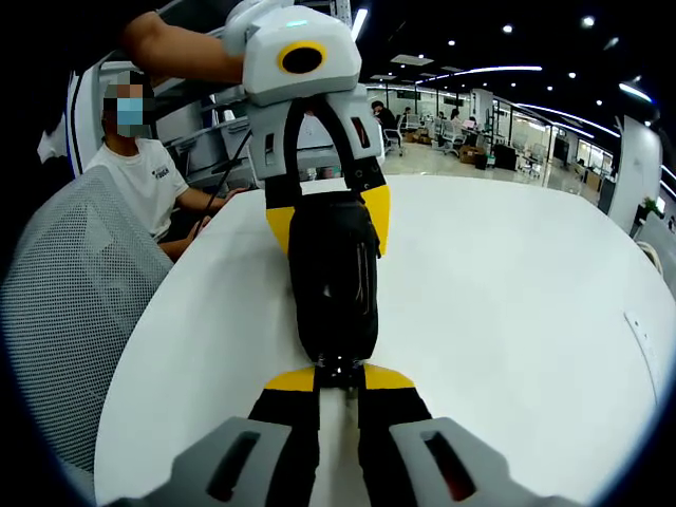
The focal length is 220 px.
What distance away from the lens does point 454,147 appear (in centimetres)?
376.5

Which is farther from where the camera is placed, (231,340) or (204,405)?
(231,340)

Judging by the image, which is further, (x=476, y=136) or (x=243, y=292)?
(x=476, y=136)

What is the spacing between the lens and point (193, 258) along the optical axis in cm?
24.5

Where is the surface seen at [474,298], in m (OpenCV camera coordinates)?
(0.113, 0.032, 0.164)

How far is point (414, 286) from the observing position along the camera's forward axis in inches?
7.21

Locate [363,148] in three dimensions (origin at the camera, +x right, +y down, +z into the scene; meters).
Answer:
(0.015, -0.077, 0.139)

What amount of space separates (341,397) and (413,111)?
624.6 centimetres

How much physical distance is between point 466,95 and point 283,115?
6838 millimetres

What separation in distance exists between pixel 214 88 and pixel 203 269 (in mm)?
1400

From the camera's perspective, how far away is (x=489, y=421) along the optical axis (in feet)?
0.28

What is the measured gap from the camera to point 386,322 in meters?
0.16

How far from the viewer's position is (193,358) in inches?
5.20

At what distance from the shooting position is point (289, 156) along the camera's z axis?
14.0cm

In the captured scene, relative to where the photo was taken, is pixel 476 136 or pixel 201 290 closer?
pixel 201 290

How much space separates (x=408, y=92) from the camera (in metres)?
4.41

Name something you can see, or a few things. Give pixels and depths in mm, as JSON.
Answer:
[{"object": "small dark end hook", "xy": [337, 368], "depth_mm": 104}]

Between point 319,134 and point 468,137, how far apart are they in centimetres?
409.5
